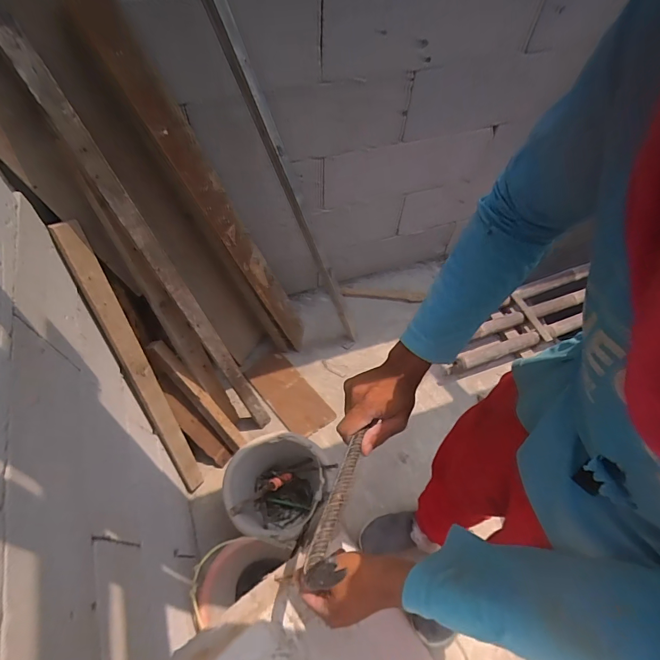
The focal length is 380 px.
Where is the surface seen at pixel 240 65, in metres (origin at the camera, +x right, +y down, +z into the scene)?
(-0.176, -0.524, 0.761)

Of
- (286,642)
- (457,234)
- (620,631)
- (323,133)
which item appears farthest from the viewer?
(457,234)

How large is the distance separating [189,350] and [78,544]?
0.539 metres

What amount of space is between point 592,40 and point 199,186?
1.120m

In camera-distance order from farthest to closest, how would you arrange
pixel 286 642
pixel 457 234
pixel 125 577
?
pixel 457 234
pixel 125 577
pixel 286 642

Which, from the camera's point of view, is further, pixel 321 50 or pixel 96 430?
pixel 321 50

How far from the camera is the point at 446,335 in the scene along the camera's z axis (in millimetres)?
483

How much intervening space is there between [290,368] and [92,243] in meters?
0.758

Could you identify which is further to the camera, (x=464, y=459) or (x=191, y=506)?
(x=191, y=506)

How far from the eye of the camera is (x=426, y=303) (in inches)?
19.10

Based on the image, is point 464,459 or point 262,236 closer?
point 464,459

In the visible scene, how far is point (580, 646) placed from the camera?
277 mm

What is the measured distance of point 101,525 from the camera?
0.641 meters

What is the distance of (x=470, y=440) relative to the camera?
0.715 m

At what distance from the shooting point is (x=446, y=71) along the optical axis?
95.9cm

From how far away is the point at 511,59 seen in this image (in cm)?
100.9

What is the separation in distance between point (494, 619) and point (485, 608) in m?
0.010

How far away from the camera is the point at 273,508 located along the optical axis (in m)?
1.170

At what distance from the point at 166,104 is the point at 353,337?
95.7 centimetres

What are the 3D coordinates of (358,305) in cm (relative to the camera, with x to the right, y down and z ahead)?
(11.5, -9.8, 156.0)

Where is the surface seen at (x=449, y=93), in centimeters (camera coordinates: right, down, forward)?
(31.5, -62.2, 101.3)

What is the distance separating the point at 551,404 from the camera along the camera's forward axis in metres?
0.458

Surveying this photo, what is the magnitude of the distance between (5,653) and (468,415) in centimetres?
68.5
